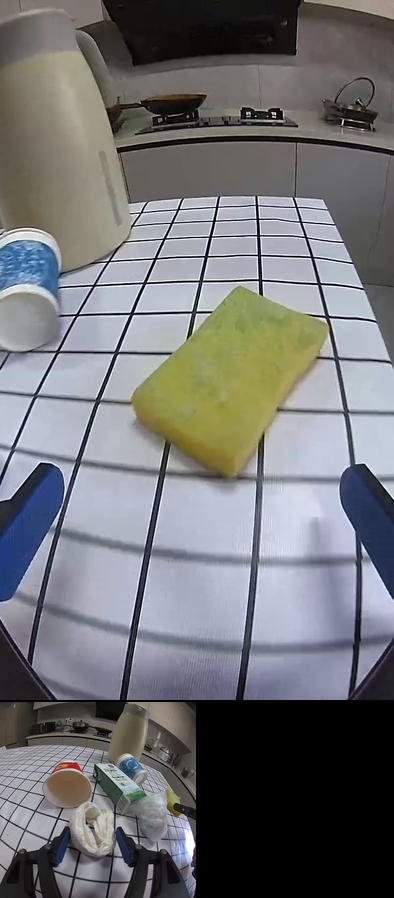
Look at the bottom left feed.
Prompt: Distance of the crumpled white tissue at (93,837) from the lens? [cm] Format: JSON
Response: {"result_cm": 9.8}

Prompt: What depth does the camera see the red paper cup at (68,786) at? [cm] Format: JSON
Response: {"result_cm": 13.7}

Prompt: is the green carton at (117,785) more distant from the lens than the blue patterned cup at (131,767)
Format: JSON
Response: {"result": false}

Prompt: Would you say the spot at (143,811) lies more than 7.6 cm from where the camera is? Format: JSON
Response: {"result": true}

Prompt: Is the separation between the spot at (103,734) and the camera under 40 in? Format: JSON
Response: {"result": false}

